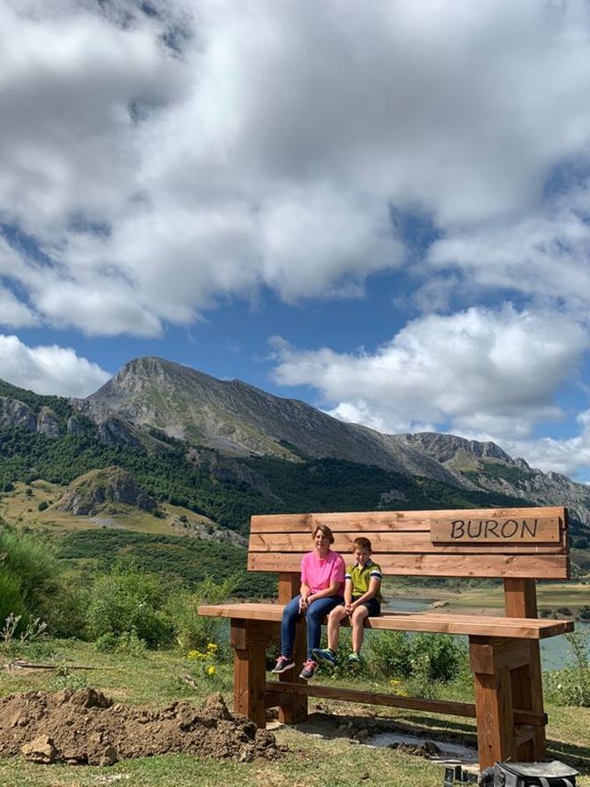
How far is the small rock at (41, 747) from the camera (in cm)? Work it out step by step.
Endpoints: (20, 751), (57, 751)
Actual span ≈ 20.9 cm
Span in pixels = 57 - 20 = 37 px
Focal length ≈ 660 px
Depth = focal length * actual span / span in pixels = 660 * 20.9 / 37 = 372.8 cm
